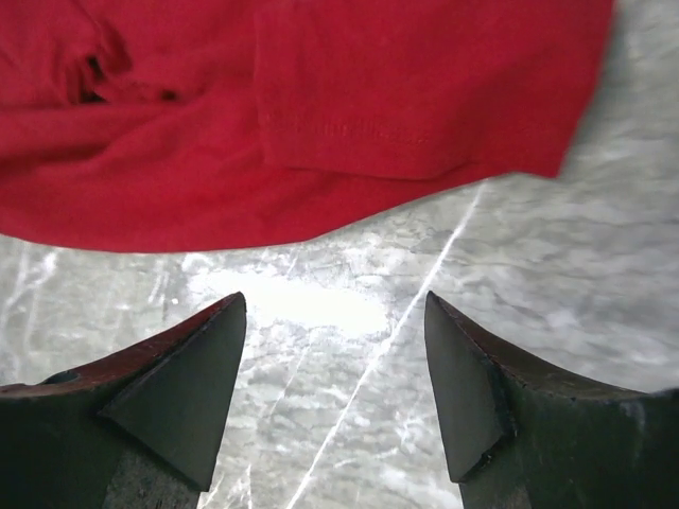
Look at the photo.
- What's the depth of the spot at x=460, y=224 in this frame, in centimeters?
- 22 centimeters
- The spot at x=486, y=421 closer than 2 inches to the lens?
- Nope
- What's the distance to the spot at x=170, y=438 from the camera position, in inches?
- 3 inches
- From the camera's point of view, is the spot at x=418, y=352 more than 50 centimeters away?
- Nope
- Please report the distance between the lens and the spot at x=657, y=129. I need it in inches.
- 7 inches
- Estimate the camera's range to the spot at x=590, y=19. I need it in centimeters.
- 17 centimeters
